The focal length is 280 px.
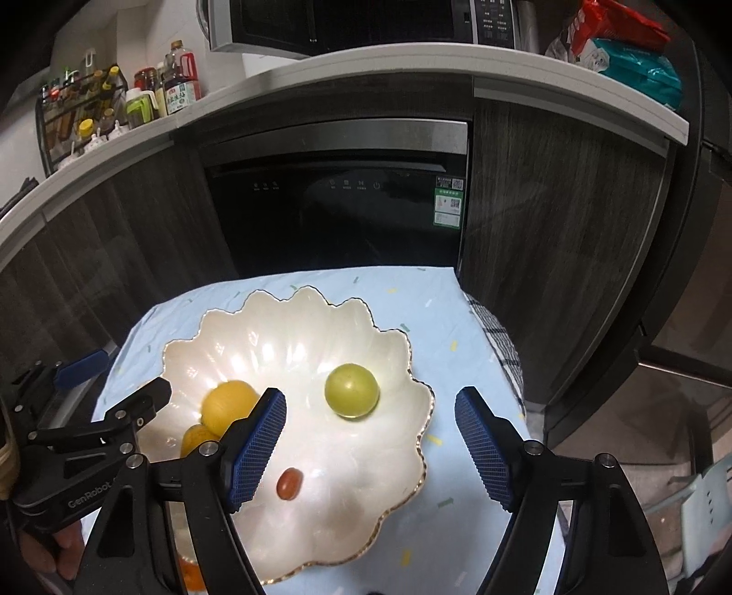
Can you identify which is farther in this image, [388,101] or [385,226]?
[385,226]

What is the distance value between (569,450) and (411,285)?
0.604 m

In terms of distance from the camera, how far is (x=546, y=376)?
562 millimetres

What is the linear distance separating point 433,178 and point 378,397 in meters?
0.324

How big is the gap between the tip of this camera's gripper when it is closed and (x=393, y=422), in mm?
113

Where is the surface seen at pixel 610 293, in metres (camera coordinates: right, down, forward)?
(0.425, -0.040, 0.363)

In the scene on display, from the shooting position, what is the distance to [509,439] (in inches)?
3.08

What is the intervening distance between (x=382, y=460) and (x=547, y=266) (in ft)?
1.299

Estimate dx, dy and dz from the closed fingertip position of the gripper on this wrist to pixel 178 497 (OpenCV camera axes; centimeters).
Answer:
(-5.6, 1.5, -7.5)

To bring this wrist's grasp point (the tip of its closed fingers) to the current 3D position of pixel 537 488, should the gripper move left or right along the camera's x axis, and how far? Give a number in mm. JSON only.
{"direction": "right", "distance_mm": 44}

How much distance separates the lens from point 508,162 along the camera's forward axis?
32.0cm

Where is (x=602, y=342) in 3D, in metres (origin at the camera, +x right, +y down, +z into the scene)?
(0.477, 0.055, 0.433)

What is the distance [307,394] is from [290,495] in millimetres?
108

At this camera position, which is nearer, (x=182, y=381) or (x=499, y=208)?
(x=182, y=381)

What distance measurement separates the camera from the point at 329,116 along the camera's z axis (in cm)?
36.8

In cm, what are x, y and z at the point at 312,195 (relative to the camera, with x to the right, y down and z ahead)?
(-10.8, -22.5, 48.7)

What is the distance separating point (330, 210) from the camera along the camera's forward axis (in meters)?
0.498

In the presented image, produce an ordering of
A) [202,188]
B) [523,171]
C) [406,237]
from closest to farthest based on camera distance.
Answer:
[523,171] → [406,237] → [202,188]

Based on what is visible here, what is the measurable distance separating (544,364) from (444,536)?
0.502 m

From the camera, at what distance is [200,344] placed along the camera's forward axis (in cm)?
27.5

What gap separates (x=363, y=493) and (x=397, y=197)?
0.412 meters

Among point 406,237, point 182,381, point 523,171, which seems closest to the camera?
point 182,381

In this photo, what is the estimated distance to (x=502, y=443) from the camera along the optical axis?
0.251 ft

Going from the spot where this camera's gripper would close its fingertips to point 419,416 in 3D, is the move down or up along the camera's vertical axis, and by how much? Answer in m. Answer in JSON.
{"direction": "down", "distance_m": 0.038}

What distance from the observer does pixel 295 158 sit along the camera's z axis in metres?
0.441

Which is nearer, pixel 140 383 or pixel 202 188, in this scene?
pixel 140 383

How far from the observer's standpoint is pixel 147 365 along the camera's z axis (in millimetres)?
312
